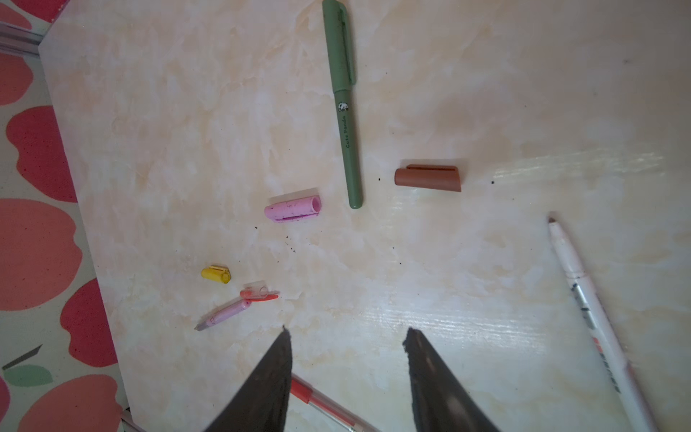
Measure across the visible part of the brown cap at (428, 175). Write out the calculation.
Physical span ≈ 4.1 cm
Edges: (395, 172), (460, 179)
Apparent span = √((460 − 395)² + (179 − 172)²) = 65 px
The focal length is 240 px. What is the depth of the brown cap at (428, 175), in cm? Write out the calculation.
Distance from the camera = focal length × physical span ÷ apparent span = 240 × 4.1 ÷ 65 = 15.1 cm
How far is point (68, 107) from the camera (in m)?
0.41
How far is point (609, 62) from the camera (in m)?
0.12
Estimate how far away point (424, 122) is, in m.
0.16
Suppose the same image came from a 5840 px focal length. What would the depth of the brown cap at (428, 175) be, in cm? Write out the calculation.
Distance from the camera = focal length × physical span ÷ apparent span = 5840 × 4.1 ÷ 65 = 368.4 cm
